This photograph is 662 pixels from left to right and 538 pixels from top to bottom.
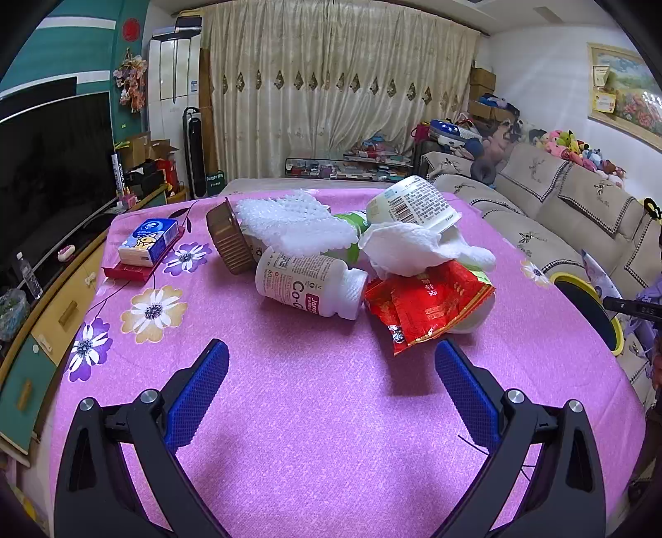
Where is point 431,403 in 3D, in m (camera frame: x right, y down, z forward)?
(0.071, 0.089, 0.147)

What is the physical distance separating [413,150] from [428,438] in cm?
277.6

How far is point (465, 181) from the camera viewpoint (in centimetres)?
162.1

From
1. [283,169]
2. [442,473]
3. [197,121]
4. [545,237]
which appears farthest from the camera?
[283,169]

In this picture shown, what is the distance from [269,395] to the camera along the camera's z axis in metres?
0.15

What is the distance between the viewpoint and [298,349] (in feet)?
0.59

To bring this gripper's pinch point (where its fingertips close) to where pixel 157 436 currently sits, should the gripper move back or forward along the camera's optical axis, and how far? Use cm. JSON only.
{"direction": "back", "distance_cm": 8.5}

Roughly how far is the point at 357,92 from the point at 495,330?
277.5 centimetres

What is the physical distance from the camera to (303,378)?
0.16 m

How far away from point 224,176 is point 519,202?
9.454 ft

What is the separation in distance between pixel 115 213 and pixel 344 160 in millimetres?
2144

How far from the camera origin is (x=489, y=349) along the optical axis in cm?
18.4

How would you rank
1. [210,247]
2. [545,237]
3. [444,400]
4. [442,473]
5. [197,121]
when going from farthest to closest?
[197,121] > [545,237] > [210,247] > [444,400] > [442,473]

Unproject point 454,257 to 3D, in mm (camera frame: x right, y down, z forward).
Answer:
(84, -11, 156)

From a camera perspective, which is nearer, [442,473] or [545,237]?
[442,473]

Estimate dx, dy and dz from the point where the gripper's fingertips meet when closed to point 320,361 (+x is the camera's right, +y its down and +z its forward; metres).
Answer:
(-0.006, 0.028, 0.042)

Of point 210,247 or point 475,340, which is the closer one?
point 475,340

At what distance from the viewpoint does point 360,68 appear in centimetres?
198.8

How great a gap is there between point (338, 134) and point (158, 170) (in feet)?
6.14

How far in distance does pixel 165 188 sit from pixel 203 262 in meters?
1.99

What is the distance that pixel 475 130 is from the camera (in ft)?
6.66

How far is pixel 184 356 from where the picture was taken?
16.2 cm

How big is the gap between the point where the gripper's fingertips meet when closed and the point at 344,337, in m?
0.06

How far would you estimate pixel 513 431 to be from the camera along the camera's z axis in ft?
0.15

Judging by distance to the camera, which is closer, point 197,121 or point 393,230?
point 393,230

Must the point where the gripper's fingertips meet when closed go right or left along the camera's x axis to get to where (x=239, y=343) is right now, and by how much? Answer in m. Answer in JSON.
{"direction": "left", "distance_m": 0.067}

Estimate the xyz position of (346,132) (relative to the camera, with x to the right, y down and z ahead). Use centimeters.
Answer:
(19.5, -154.6, 248.8)
